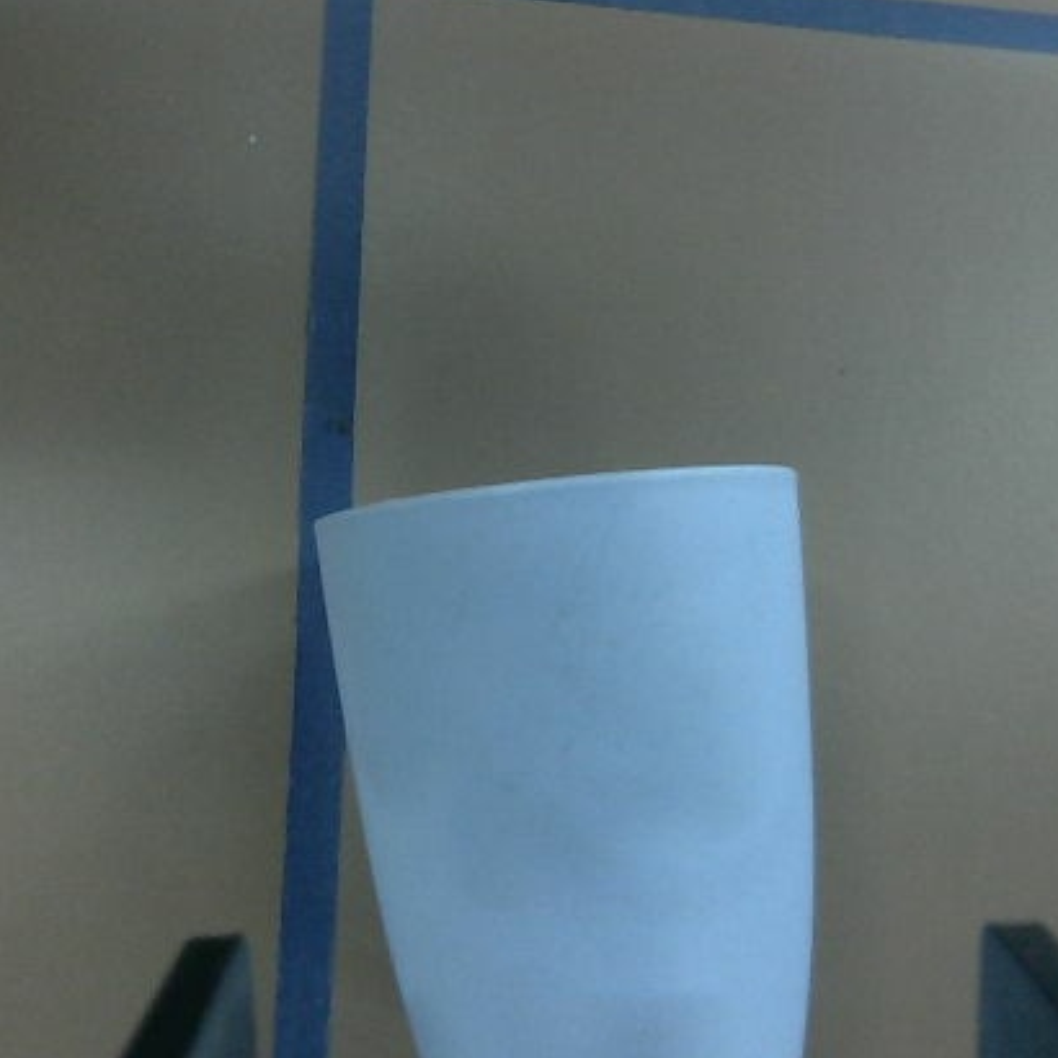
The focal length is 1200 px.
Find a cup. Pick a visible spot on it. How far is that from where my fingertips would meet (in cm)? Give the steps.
Where the fingertips would meet: pixel (607, 959), depth ≈ 16.0 cm
Cup: pixel (579, 808), depth ≈ 16.9 cm
Ahead = object depth − fingertip depth = 16.9 − 16.0 = 0.9 cm
Right of the fingertips ≈ -0.3 cm
Down from the fingertips ≈ -1.8 cm
Straight-line distance = √(ahead² + right² + down²) = √(0.9² + (-0.3)² + (-1.8)²) = 2.0 cm
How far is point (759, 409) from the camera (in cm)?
25.2
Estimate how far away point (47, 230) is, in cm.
23.6
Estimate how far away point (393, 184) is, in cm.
24.8
